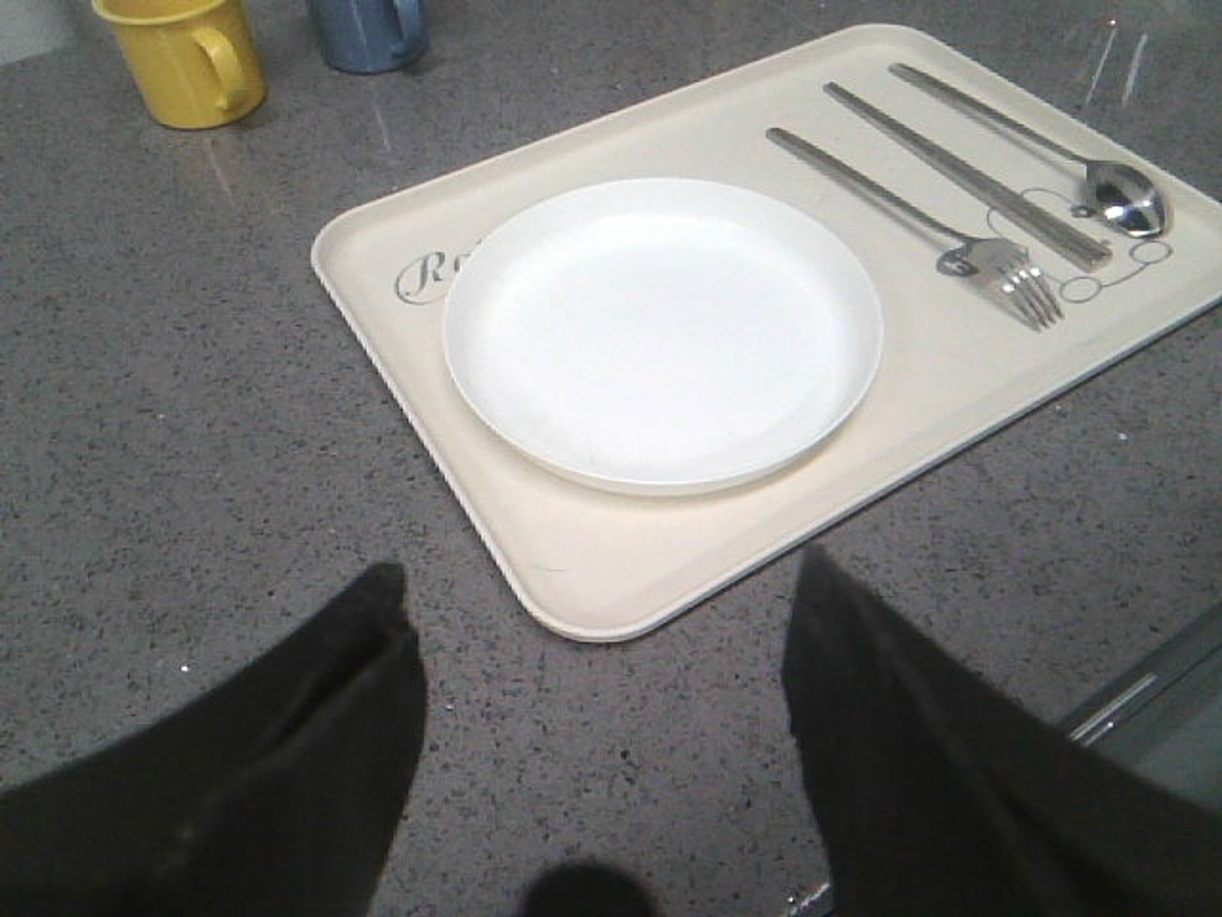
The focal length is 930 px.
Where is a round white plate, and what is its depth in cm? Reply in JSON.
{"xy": [659, 331], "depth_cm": 40.7}
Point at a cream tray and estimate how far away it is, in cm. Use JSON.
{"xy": [632, 574], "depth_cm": 33.1}
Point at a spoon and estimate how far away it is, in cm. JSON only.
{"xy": [1106, 186], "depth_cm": 45.5}
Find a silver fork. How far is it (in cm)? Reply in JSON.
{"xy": [990, 253], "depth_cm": 42.9}
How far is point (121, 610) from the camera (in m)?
0.330
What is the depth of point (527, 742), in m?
0.294
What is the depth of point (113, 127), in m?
0.532
